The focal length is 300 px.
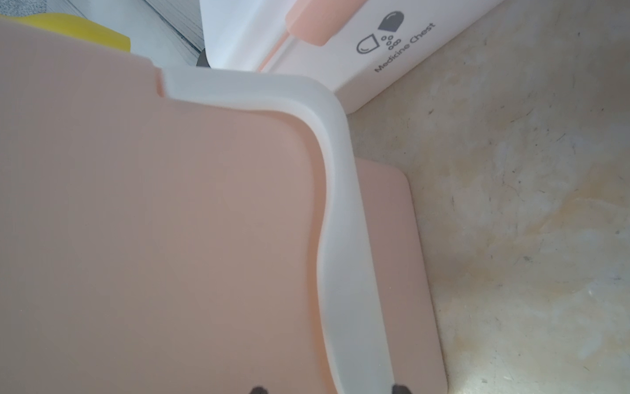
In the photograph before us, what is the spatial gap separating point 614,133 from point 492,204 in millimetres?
77

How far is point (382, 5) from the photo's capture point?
0.189 metres

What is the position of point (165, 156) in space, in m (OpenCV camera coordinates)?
(-0.052, -0.013, 0.108)

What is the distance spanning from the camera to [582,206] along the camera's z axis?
177 mm

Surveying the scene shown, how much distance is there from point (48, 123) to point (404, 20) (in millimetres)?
200

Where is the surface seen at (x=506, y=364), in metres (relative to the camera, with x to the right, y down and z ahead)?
(0.142, 0.116, 0.204)

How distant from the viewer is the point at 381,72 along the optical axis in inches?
10.17

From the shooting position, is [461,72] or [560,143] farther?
[461,72]

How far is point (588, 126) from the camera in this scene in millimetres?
177

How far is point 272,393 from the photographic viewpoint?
11.6 cm

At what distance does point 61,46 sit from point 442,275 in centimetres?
26.0

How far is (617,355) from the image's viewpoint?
16.0 cm

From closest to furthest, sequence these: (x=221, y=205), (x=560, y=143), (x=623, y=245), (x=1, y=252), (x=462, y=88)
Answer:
(x=1, y=252)
(x=221, y=205)
(x=623, y=245)
(x=560, y=143)
(x=462, y=88)

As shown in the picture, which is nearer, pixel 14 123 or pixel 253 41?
pixel 14 123

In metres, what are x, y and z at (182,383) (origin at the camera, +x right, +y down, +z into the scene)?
(-0.045, 0.060, 0.100)

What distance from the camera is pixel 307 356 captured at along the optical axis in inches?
5.00

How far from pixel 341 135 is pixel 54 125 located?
3.87 inches

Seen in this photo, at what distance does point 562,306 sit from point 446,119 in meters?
0.152

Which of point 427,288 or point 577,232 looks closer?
point 577,232

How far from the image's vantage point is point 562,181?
0.185m

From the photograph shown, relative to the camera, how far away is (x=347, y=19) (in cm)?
18.7

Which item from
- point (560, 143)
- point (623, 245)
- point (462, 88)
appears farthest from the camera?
point (462, 88)

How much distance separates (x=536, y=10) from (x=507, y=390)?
0.250 metres
